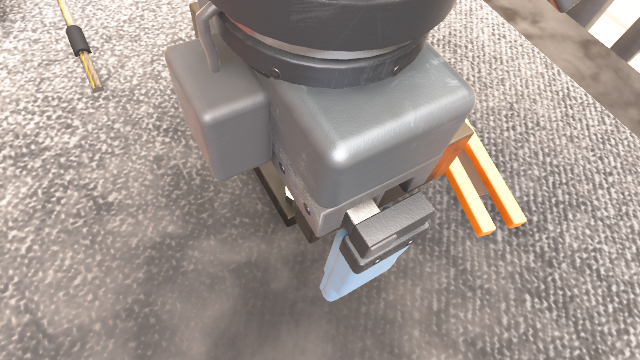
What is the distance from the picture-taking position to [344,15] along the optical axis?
7.5cm

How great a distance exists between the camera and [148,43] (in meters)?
0.408

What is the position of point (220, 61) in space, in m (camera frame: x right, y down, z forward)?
(-0.029, -0.035, 0.112)

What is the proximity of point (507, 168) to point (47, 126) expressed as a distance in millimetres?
432

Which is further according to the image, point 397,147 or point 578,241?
point 578,241

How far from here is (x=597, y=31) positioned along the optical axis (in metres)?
1.830

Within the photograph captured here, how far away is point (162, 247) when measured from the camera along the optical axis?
0.985 ft

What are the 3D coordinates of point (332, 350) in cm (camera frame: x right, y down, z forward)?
(0.9, 12.3, 27.6)

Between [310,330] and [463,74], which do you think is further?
[463,74]

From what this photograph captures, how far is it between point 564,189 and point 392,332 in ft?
0.741

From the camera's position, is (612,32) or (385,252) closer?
(385,252)

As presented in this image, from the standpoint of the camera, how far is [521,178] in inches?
14.57

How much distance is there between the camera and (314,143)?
94mm

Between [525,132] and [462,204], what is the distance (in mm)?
125

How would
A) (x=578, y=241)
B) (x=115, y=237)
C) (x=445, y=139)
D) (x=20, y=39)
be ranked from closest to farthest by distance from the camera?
(x=445, y=139) → (x=115, y=237) → (x=578, y=241) → (x=20, y=39)

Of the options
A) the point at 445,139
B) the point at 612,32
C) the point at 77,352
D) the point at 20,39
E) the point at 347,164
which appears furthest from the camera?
the point at 612,32

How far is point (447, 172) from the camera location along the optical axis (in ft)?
1.178

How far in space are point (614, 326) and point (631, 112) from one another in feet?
0.892

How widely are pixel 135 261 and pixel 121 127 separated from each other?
132 mm

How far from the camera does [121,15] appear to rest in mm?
425

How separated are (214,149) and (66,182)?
0.897 ft

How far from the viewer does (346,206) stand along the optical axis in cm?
11.8

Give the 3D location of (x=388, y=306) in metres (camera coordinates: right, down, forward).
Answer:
(0.053, 0.098, 0.296)
